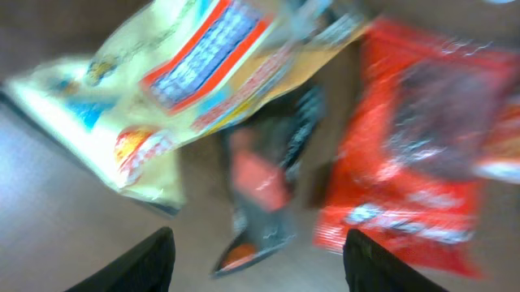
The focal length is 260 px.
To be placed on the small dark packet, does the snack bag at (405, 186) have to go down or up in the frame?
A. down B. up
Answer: B.
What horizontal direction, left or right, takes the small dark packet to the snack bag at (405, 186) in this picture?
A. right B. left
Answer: A.
